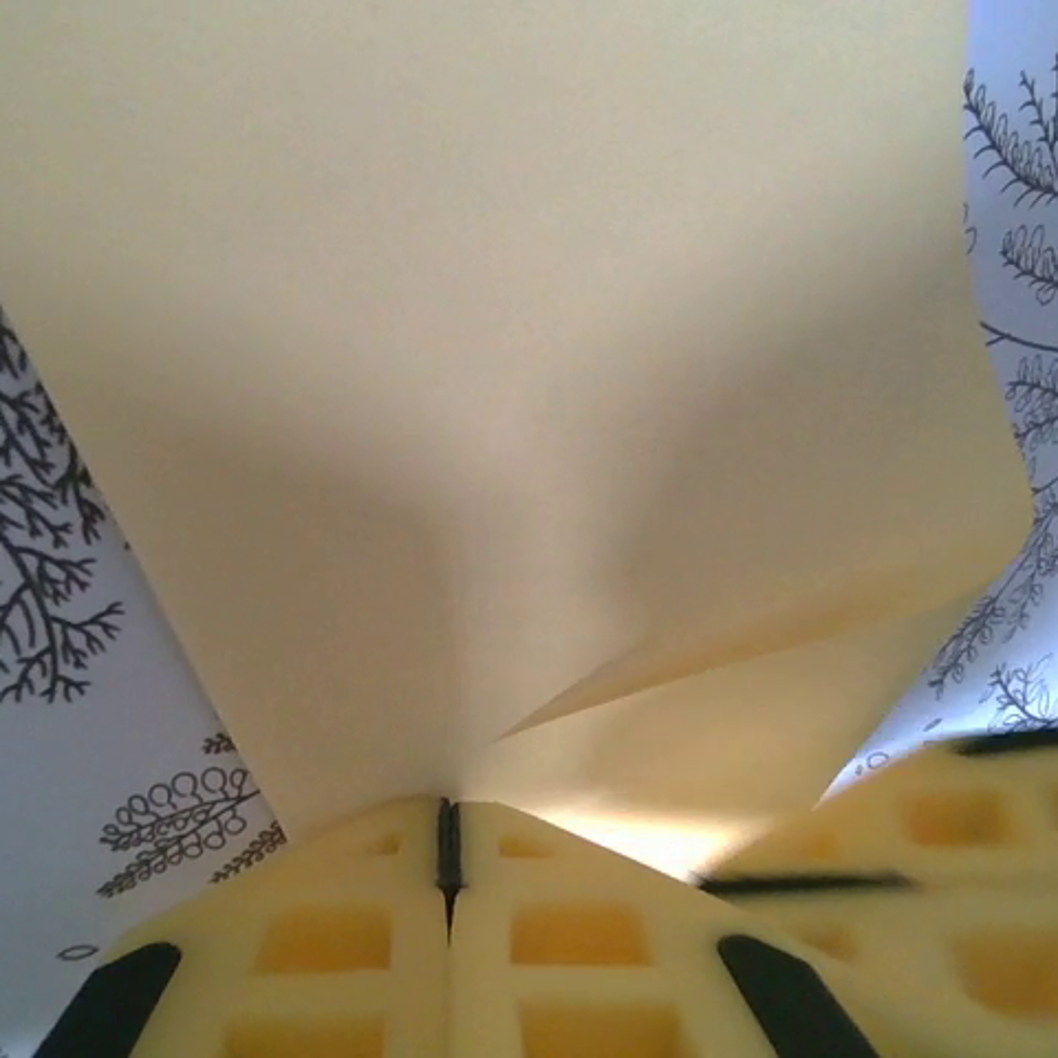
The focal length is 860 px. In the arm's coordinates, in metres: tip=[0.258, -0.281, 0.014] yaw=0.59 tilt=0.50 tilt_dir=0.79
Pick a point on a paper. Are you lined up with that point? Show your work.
Paper: at (503, 353)
Where the gripper would land: (439, 835)
Error right in the picture ≈ 0.008 m
Error up in the picture ≈ 0.053 m
Picture right, in the arm's axes = (cos(yaw), sin(yaw)) = (cos(0.59), sin(0.59)) = (0.831, 0.556)
Picture up, in the arm's axes = (-sin(yaw), cos(yaw)) = (-0.556, 0.831)
Move = error right * picture right + error up * picture up = 0.008 * (0.831, 0.556) + 0.053 * (-0.556, 0.831) = (-0.023, 0.048) m
New position = tip + move = (0.258, -0.281) + (-0.023, 0.048) = (0.235, -0.233) m
Length of the move = sqrt((-0.023)^2 + 0.048^2) = 0.053 m
Lined up (within 0.02 m)? 0.053 >= 0.02, so no
